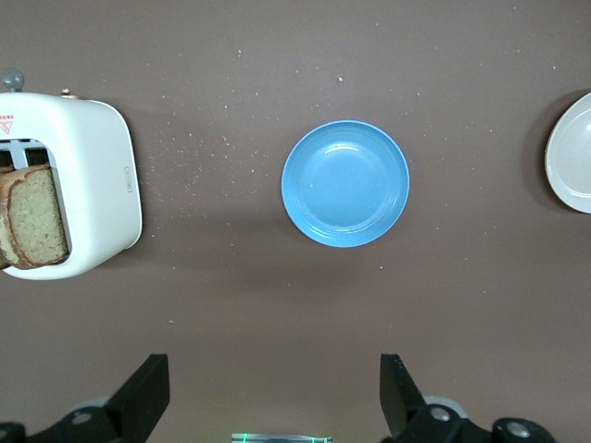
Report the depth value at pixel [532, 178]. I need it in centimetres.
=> Maybe 57.8 centimetres.
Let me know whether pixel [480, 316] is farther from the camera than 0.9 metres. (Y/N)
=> N
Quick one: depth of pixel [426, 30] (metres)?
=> Approximately 0.527 metres.
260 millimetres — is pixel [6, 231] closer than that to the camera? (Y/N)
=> N
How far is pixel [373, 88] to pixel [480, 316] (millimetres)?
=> Around 440 millimetres.
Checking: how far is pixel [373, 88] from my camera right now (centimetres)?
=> Approximately 54.6 centimetres.
